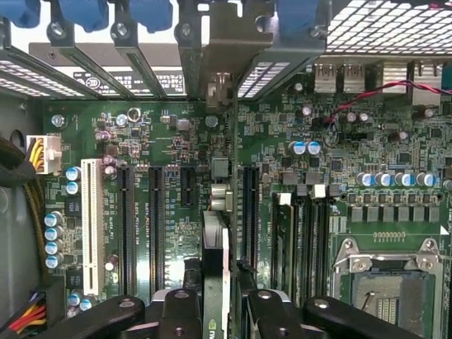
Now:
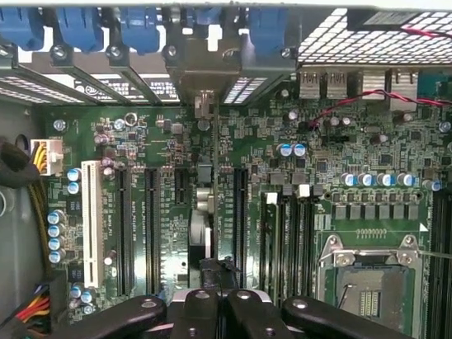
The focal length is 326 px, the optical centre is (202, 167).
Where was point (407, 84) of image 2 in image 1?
[431, 77]
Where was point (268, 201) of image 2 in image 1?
[281, 202]
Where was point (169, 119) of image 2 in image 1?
[175, 114]
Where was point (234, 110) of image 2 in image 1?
[244, 105]
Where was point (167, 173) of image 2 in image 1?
[172, 172]
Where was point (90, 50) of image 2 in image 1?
[93, 28]
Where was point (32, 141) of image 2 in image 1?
[28, 137]
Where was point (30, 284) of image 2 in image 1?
[26, 292]
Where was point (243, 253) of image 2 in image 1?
[254, 258]
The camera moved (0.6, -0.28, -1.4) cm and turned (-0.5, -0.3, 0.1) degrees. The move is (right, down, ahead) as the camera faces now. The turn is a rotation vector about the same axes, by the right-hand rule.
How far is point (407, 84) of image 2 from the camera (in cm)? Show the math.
Match in image 1: (431, 77)
Lens distortion: small
With the camera's turn undone = (431, 77) rotated by (0.5, 0.3, -0.1) degrees = (434, 73)
Shift in x = 434 − 407 = 27 px
Pixels from centre = 434 − 202 = 232 px
Depth = (focal length × move right − pixels from centre × move ahead) ÷ shift = (326 × 0.6 − 232 × (-1.4)) ÷ 27 = (195.6 − (-324.8)) ÷ 27 = 520.4 ÷ 27 = 19.3 cm
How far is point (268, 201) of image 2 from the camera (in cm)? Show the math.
Match in image 1: (281, 202)
Lens distortion: small
With the camera's turn undone = (281, 202) rotated by (0.5, 0.3, -0.1) degrees = (283, 199)
Shift in x = 283 − 268 = 15 px
Pixels from centre = 283 − 202 = 81 px
Depth = (focal length × move right − pixels from centre × move ahead) ÷ shift = (326 × 0.6 − 81 × (-1.4)) ÷ 15 = (195.6 − (-113.4)) ÷ 15 = 309 ÷ 15 = 20.6 cm
